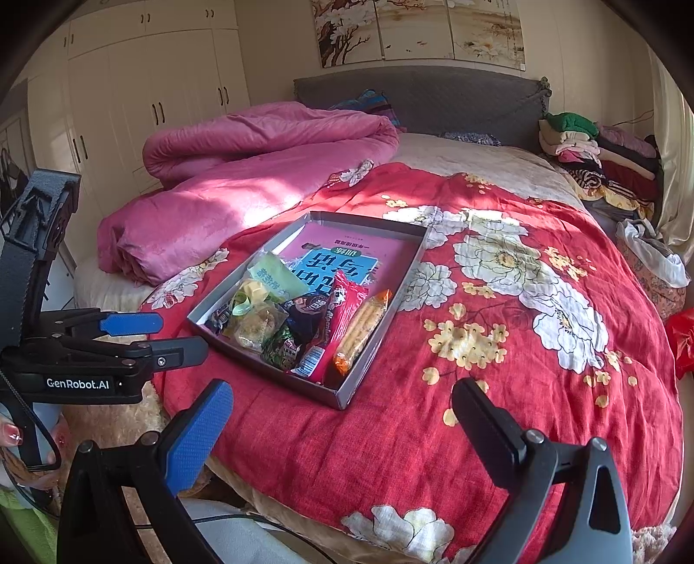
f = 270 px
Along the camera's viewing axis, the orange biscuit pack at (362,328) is 246 millimeters out.
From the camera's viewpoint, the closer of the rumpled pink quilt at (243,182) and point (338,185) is the rumpled pink quilt at (243,182).
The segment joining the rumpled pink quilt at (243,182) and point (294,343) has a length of 461 millimeters.
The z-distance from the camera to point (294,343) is 262 millimeters.
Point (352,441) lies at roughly 201 millimeters from the camera.
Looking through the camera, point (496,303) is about 285 millimeters away.
